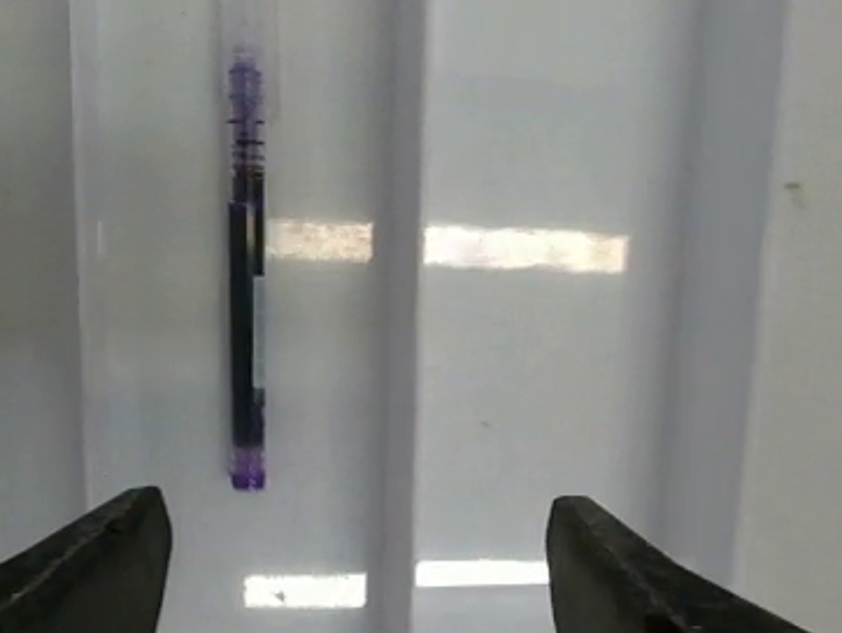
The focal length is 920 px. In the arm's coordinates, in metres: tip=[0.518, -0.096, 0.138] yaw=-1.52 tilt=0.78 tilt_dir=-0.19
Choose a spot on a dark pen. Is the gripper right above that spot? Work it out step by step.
Dark pen: at (245, 289)
Going straight down, the gripper lands at: (284, 422)
Gap right in the image ≈ -0.010 m
Gap up in the image ≈ 0.036 m
Image right, in the arm's axes = (cos(yaw), sin(yaw)) = (cos(-1.52), sin(-1.52)) = (0.051, -0.999)
Image up, in the arm's axes = (-sin(yaw), cos(yaw)) = (0.999, 0.051)
Move = gap right · image right + gap up · image up = -0.010 · (0.051, -0.999) + 0.036 · (0.999, 0.051) = (0.035, 0.012) m
New position = tip + move = (0.518, -0.096) + (0.035, 0.012) = (0.553, -0.084) m
Length of the move = √(0.035² + 0.012²) = 0.037 m
Lined up (within 0.02 m)? 0.037 ≥ 0.02, so no
